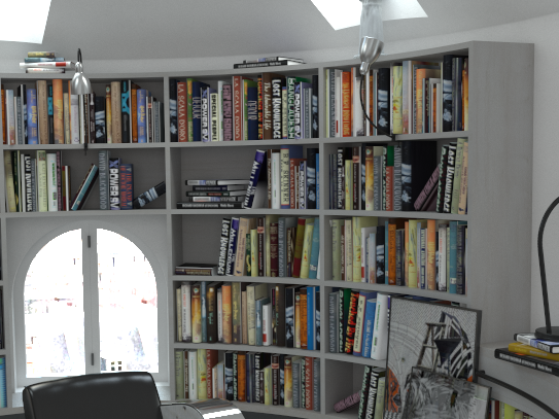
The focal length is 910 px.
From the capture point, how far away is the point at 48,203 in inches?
203

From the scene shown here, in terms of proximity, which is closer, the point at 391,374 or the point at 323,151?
the point at 391,374

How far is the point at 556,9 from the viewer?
415cm

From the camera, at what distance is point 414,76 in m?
4.52

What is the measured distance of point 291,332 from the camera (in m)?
5.04

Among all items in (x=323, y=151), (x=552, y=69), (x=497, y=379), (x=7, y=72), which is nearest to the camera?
(x=497, y=379)

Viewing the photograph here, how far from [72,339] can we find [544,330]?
27435 mm

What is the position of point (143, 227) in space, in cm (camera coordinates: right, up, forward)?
(-83, -11, 552)

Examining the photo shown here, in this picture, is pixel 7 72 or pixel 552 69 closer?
pixel 552 69

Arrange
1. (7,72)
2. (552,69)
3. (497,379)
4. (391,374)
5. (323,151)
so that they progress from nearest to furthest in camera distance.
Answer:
(497,379)
(552,69)
(391,374)
(323,151)
(7,72)

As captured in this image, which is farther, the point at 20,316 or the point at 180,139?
the point at 20,316

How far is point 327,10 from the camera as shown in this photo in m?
4.99

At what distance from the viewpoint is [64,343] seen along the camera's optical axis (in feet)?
97.2

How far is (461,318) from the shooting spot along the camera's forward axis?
421 centimetres

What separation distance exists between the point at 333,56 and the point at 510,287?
1.70 meters

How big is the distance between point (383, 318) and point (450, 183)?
0.82m

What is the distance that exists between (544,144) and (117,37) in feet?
8.12

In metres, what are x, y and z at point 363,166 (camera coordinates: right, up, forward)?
(0.43, 0.22, 4.80)

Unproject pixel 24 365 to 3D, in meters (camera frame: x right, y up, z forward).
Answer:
(-1.59, -0.97, 5.54)

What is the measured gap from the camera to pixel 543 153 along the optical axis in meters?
4.27

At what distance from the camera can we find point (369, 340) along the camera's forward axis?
4.77 meters

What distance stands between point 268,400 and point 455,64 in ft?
6.95

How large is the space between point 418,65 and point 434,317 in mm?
1220
